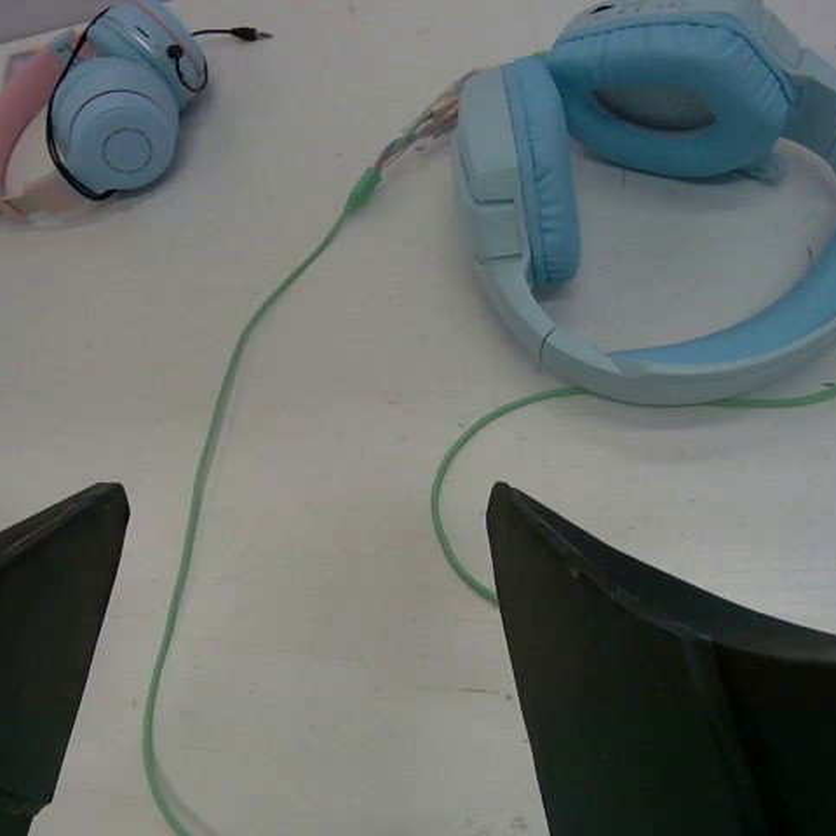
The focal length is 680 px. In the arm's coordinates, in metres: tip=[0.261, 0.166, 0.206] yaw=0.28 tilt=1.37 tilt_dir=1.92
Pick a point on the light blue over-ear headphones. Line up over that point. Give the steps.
Light blue over-ear headphones: pixel (117, 103)
Where the gripper would land: (454, 645)
Gap right in the image ~ -0.180 m
Gap up in the image ~ 0.331 m
Image right, in the arm's axes = (cos(yaw), sin(yaw)) = (cos(0.28), sin(0.28)) = (0.961, 0.276)
Image up, in the arm's axes = (-sin(yaw), cos(yaw)) = (-0.276, 0.961)
Move = gap right * image right + gap up * image up = -0.180 * (0.961, 0.276) + 0.331 * (-0.276, 0.961) = (-0.264, 0.268) m
Goal = tip + move = (0.261, 0.166) + (-0.264, 0.268) = (-0.003, 0.434) m
Distance to move = sqrt((-0.264)**2 + 0.268**2) = 0.376 m
Lined up to begin with (within 0.02 m)? 0.376 >= 0.02, so no
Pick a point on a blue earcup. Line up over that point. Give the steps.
Blue earcup: pixel (532, 94)
Where the gripper would land: (454, 645)
Gap right in the image ~ 0.068 m
Gap up in the image ~ 0.222 m
Image right, in the arm's axes = (cos(yaw), sin(yaw)) = (cos(0.28), sin(0.28)) = (0.961, 0.276)
Image up, in the arm's axes = (-sin(yaw), cos(yaw)) = (-0.276, 0.961)
Move = gap right * image right + gap up * image up = 0.068 * (0.961, 0.276) + 0.222 * (-0.276, 0.961) = (0.004, 0.232) m
Goal = tip + move = (0.261, 0.166) + (0.004, 0.232) = (0.265, 0.398) m
Distance to move = sqrt(0.004**2 + 0.232**2) = 0.232 m
Lined up to begin with (within 0.02 m)? 0.232 >= 0.02, so no
